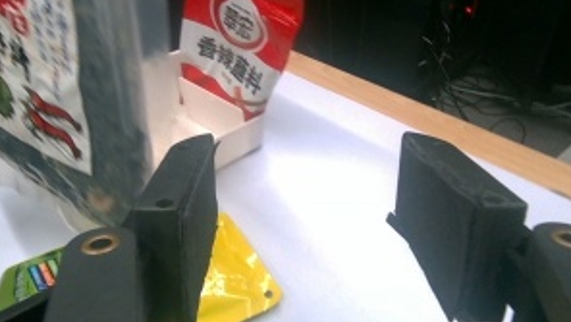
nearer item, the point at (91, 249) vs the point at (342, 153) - The point at (91, 249)
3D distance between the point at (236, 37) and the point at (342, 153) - 179 mm
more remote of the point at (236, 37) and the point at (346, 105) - The point at (346, 105)
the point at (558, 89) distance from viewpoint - 1833 mm
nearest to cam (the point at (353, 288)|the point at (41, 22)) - The point at (41, 22)
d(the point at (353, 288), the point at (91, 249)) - 312 mm
